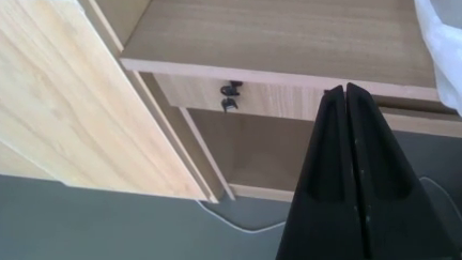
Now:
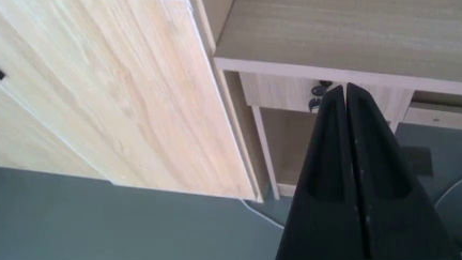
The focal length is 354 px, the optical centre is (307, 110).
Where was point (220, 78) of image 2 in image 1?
[137, 79]
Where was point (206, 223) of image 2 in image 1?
[161, 223]
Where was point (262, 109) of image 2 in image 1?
[190, 110]
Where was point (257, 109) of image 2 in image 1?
[184, 110]
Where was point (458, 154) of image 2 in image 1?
[417, 153]
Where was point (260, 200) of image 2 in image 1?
[215, 201]
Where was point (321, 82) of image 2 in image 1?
[231, 83]
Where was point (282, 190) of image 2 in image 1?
[237, 191]
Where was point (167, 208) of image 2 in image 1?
[122, 208]
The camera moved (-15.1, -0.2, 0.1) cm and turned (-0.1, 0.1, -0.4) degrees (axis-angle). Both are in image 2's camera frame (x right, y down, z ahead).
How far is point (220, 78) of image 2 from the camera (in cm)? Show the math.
In image 1: (137, 79)
Lens distortion: small
Corrected for the turn = (137, 79) rotated by (0.1, -0.1, 0.4) degrees = (136, 77)
Parallax in x = 136 - 220 = -84 px
Pixels from centre = 136 - 307 = -171 px
Depth = (focal length * move right - pixels from centre * move ahead) / parallax = (354 * (-15.1) - (-171) * 0.1) / (-84) = (-5345.4 - (-17.1)) / (-84) = -5328.3 / (-84) = 63.4 cm
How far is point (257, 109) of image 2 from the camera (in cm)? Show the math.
In image 1: (184, 110)
Lens distortion: small
Corrected for the turn = (184, 110) rotated by (0.1, -0.1, 0.4) degrees = (183, 109)
Parallax in x = 183 - 257 = -74 px
Pixels from centre = 183 - 307 = -124 px
Depth = (focal length * move right - pixels from centre * move ahead) / parallax = (354 * (-15.1) - (-124) * 0.1) / (-74) = (-5345.4 - (-12.4)) / (-74) = -5333 / (-74) = 72.1 cm
